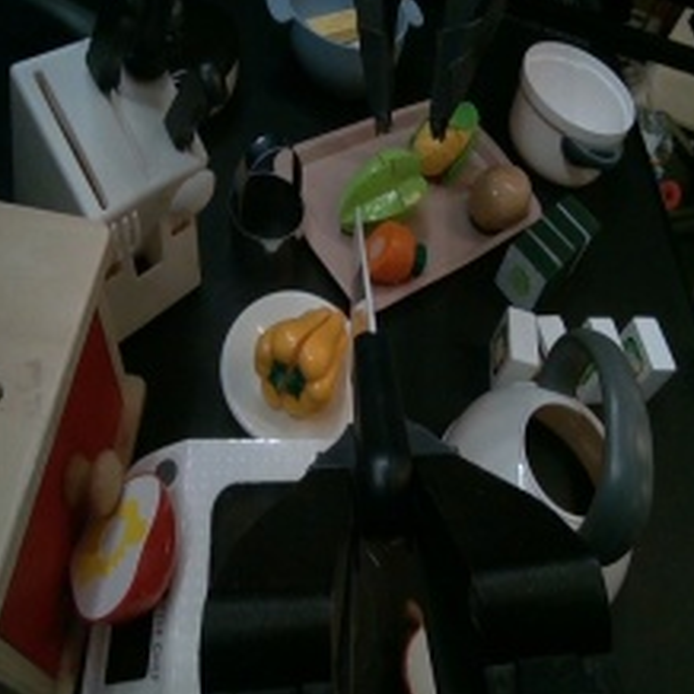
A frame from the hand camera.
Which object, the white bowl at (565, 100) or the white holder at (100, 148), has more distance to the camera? The white bowl
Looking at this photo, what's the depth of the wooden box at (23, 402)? 7.4 inches
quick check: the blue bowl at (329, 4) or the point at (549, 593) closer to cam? The point at (549, 593)
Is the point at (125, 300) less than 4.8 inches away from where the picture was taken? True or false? False
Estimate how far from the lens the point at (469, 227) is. 16.9 inches
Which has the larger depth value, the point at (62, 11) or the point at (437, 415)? The point at (62, 11)
